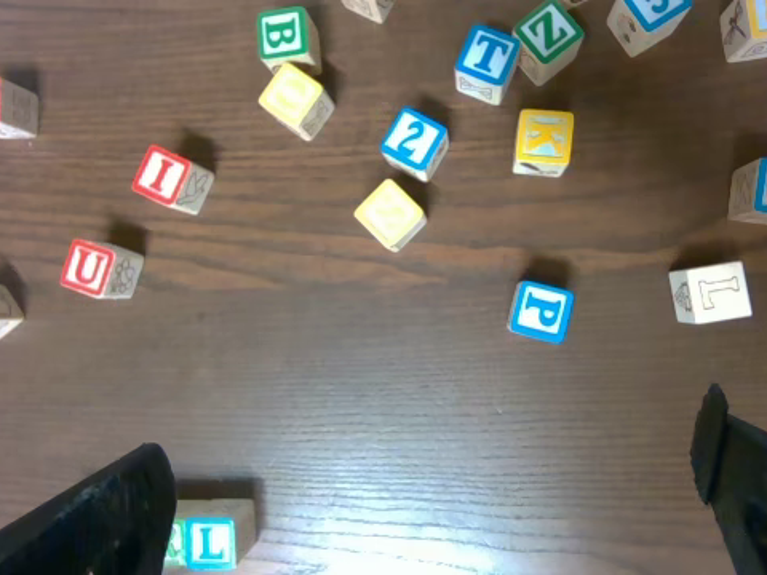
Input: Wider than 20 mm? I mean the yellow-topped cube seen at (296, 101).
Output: Yes
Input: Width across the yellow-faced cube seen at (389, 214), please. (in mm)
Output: 35 mm
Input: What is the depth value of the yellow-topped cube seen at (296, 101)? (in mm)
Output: 308 mm
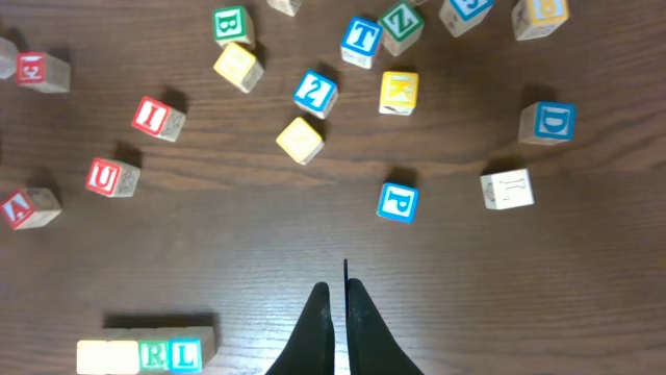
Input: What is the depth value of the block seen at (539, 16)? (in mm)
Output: 288 mm
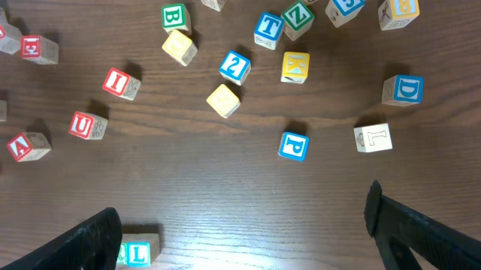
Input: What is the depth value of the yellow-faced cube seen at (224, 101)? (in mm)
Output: 302 mm
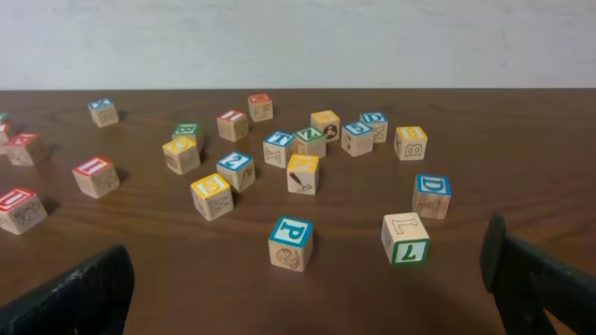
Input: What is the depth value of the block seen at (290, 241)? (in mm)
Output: 282 mm
